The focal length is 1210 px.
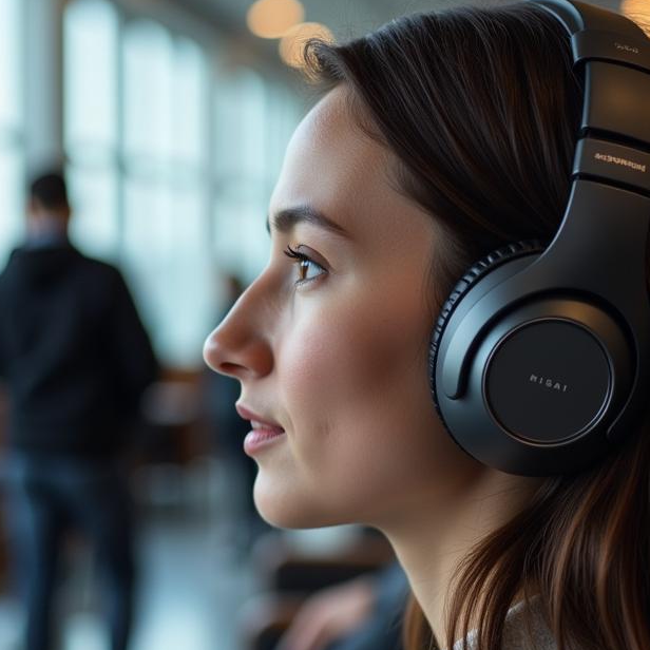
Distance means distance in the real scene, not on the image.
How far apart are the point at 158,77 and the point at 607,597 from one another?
9120mm

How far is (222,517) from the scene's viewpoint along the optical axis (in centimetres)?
698

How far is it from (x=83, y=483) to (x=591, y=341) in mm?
2842

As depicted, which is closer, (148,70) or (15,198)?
(15,198)

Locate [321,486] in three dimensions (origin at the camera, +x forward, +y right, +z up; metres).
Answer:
(0.76, 0.00, -0.10)

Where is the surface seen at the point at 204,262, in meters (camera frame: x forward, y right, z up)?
(10.31, -1.03, 0.53)

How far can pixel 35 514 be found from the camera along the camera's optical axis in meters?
3.39

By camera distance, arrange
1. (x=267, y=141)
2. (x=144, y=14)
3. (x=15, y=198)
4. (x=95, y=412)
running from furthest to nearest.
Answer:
(x=267, y=141), (x=144, y=14), (x=15, y=198), (x=95, y=412)

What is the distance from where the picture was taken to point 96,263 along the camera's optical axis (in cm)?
338

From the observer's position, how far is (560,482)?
2.35ft

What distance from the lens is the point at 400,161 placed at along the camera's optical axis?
743 millimetres

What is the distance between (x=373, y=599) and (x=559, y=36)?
1643mm

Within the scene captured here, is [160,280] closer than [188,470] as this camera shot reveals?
No

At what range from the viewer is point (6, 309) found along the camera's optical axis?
345cm

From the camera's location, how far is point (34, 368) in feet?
11.0

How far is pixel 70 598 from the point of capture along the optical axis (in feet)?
16.2

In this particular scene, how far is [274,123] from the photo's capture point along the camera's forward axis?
12635mm

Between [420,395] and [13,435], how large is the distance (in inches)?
111

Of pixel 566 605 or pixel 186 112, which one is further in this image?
pixel 186 112

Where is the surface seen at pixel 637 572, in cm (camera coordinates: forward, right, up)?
(65, 17, -13)

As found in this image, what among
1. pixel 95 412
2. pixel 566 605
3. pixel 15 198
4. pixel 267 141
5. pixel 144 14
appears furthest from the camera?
pixel 267 141

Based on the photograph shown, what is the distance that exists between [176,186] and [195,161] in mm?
410

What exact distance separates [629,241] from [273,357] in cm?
25
